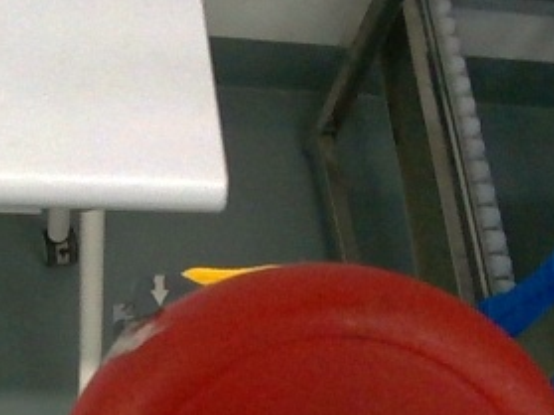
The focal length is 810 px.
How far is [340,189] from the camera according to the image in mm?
1323

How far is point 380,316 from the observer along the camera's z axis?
0.201 ft

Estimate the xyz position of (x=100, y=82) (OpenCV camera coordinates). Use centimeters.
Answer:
(-9.9, -6.9, 45.5)

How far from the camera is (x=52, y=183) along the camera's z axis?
0.407 m

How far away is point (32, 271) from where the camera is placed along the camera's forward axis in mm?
1176

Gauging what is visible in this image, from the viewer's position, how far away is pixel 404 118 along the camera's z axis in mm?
1184

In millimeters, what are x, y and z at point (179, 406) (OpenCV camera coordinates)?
(-7, 15, 60)

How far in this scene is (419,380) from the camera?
0.199ft

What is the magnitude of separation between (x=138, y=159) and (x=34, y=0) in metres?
0.130

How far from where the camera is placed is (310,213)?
137.9 centimetres

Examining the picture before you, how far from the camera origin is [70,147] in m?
0.422

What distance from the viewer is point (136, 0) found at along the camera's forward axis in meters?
0.501

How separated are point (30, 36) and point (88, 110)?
6.3cm

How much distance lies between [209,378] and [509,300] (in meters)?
0.915

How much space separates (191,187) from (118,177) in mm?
39

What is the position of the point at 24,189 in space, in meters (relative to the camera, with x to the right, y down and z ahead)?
(-0.128, -0.009, 0.403)
